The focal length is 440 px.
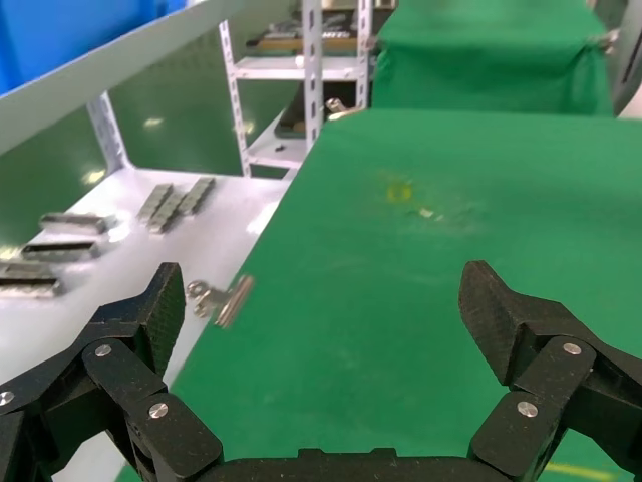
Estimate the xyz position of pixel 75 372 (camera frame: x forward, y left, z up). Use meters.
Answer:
(0.101, 0.059, -0.032)

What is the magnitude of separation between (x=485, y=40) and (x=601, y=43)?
0.257 metres

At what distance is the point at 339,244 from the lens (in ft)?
1.708

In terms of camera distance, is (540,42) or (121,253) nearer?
(121,253)

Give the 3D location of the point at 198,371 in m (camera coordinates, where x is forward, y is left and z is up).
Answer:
(0.379, 0.109, -0.115)

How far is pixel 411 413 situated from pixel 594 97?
3.374ft

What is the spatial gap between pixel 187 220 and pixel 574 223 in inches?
22.86

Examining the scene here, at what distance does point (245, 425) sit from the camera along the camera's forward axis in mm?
339

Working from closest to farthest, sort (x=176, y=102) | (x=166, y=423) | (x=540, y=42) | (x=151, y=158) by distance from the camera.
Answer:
(x=166, y=423)
(x=540, y=42)
(x=151, y=158)
(x=176, y=102)

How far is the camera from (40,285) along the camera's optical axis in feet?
2.013

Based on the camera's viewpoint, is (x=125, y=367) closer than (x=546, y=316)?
Yes

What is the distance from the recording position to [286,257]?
0.504m

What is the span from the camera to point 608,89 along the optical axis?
107.3 centimetres

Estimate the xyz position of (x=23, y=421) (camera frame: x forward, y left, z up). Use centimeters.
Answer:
(8.4, 6.1, -3.7)

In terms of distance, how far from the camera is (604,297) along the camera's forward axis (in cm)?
44.5

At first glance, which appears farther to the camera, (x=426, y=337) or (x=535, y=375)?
(x=426, y=337)

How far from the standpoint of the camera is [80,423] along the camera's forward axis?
0.097 m

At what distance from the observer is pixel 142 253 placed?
688 mm

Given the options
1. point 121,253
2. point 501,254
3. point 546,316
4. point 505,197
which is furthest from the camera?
point 121,253

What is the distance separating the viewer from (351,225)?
0.549 metres

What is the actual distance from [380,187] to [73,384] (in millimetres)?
547

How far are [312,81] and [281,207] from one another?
0.253 m

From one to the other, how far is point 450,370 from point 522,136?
0.490 metres
